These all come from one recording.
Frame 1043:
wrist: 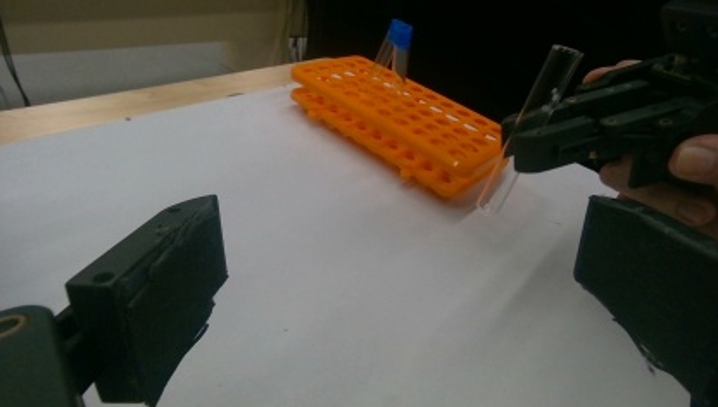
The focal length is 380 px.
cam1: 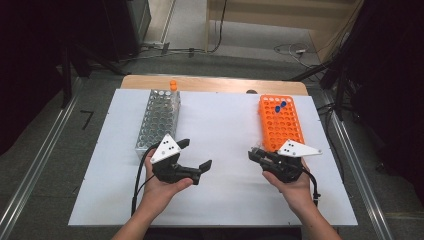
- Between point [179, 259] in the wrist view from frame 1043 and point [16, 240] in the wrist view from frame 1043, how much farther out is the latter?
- 0.169 meters.
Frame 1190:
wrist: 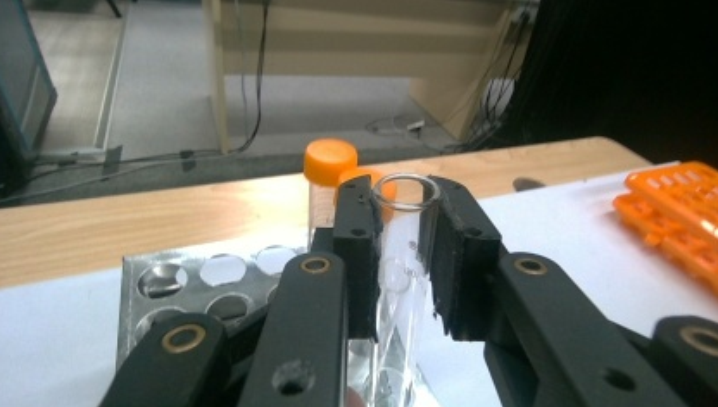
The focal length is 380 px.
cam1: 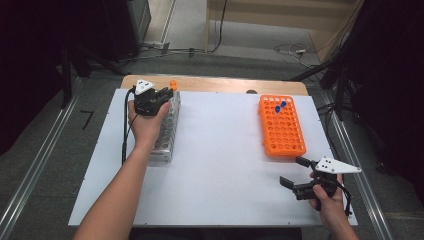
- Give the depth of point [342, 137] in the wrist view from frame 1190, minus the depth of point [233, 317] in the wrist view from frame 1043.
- 1.579 meters.
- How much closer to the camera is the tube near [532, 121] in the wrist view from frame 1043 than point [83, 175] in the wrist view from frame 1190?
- 1.117 meters.
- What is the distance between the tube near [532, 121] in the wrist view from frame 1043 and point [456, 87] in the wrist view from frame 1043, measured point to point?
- 1.081 meters.
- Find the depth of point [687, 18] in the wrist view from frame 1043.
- 0.187 meters.
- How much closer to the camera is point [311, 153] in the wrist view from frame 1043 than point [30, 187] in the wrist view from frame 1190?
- 0.843 meters.
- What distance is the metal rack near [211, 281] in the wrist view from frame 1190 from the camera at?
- 0.155 meters.
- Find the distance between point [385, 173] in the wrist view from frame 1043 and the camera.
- 0.383 meters.
